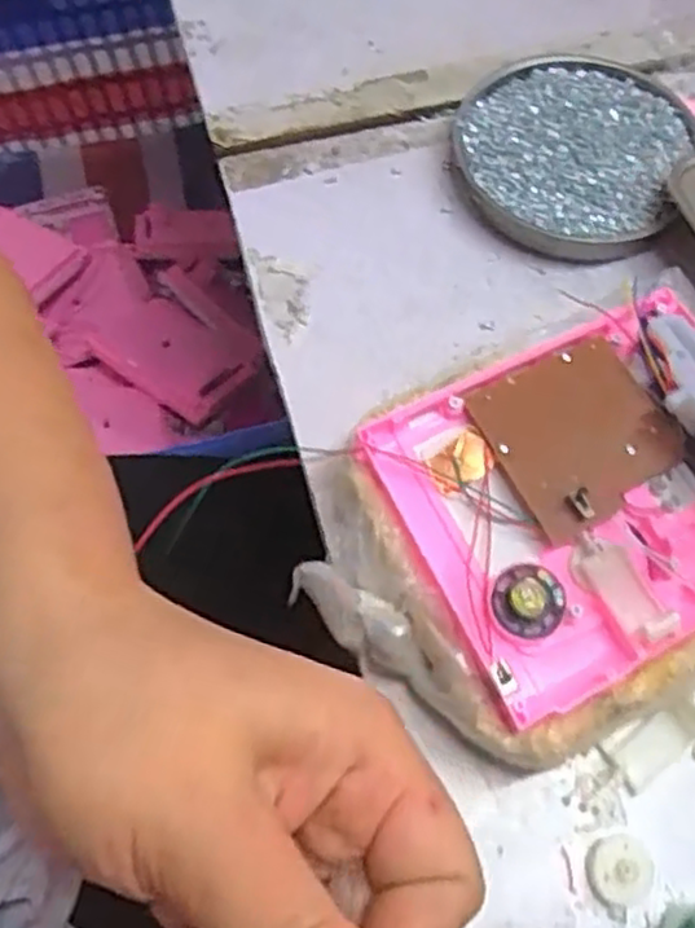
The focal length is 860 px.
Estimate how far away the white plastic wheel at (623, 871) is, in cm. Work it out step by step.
Edge pixels: (620, 832), (620, 910)
True size ≈ 2.8 cm
Size in the image = 910 − 832 = 78 px
Distance = focal length × true size / size in the image = 860 × 2.8 / 78 = 30.9 cm
